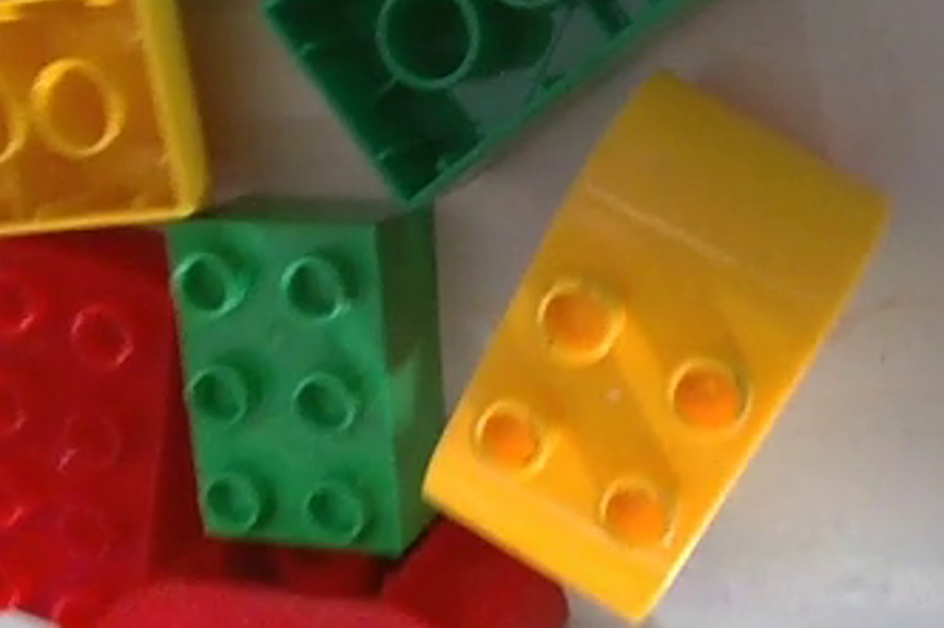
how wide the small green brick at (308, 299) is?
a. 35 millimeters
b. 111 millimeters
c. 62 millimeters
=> a. 35 millimeters
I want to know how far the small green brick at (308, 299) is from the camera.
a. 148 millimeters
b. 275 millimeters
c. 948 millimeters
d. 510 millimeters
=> a. 148 millimeters
